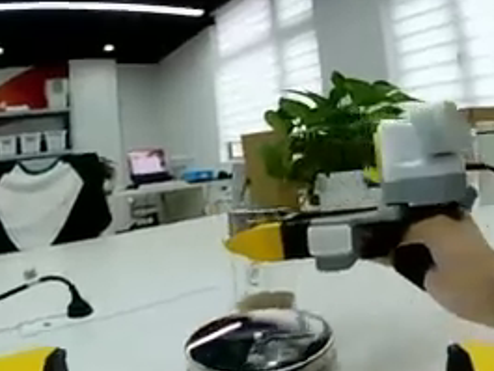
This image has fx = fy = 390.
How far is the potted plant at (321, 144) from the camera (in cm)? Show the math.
True size ≈ 28.2 cm
Endpoints: (301, 186), (353, 79)
Size in pixels = √((353 - 301)² + (186 - 79)²) = 119 px
Depth = focal length · true size / size in pixels = 390 · 28.2 / 119 = 92.4 cm
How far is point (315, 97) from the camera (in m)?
0.944
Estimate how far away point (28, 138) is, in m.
4.268
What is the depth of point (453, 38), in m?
2.166
